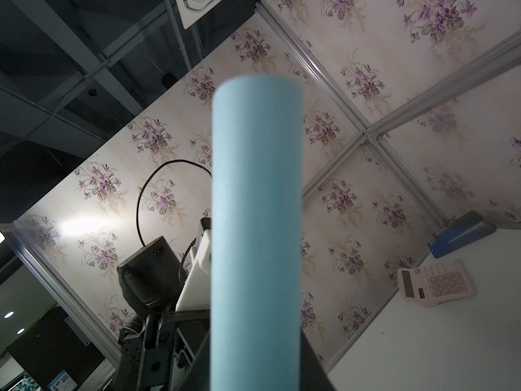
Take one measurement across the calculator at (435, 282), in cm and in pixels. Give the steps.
Physical span ≈ 11.0 cm
Edges: (432, 263), (439, 303)
Span in pixels = sqrt((439 - 432)^2 + (303 - 263)^2) = 41 px
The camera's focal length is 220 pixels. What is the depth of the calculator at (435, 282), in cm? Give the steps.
Distance = focal length * physical span / span in pixels = 220 * 11.0 / 41 = 59.0 cm
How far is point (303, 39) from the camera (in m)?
0.73
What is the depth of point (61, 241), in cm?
67.3
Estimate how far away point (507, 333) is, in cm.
40.7
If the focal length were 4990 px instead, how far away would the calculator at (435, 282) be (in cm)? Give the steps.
Distance = focal length * physical span / span in pixels = 4990 * 11.0 / 41 = 1338.8 cm
